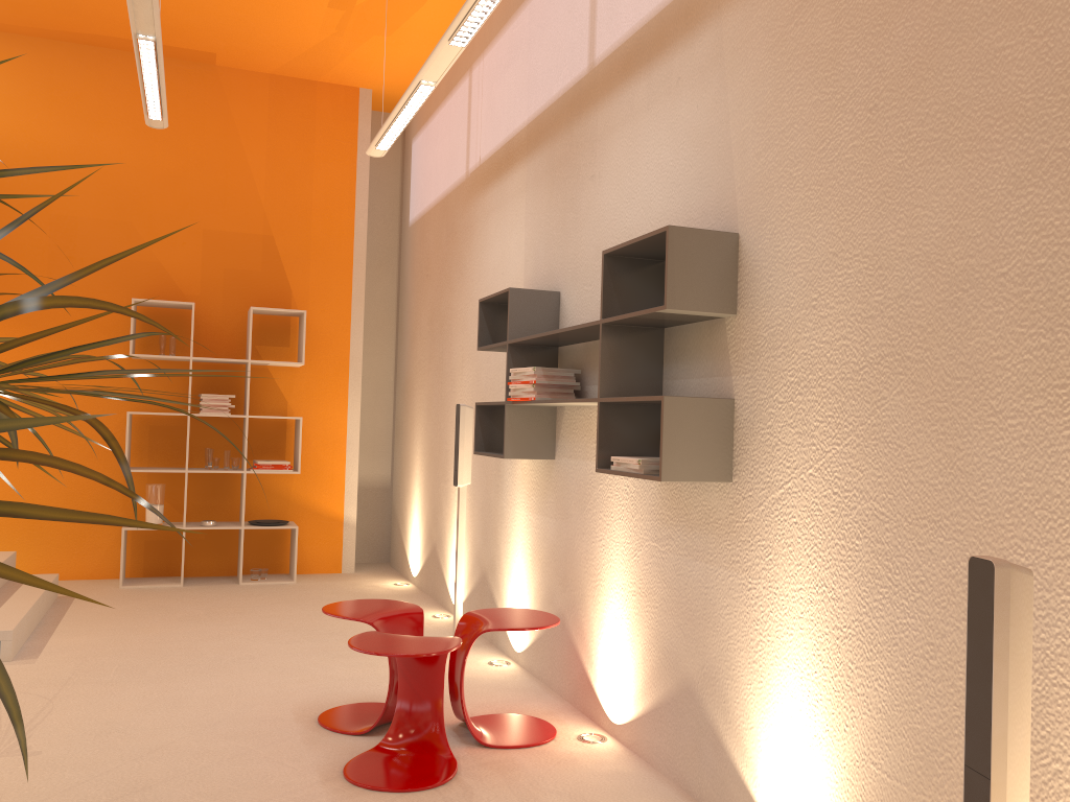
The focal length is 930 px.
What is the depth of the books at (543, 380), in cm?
407.7
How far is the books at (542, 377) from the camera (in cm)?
408.6
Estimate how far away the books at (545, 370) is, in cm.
408.1
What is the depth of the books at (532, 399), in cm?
407.1
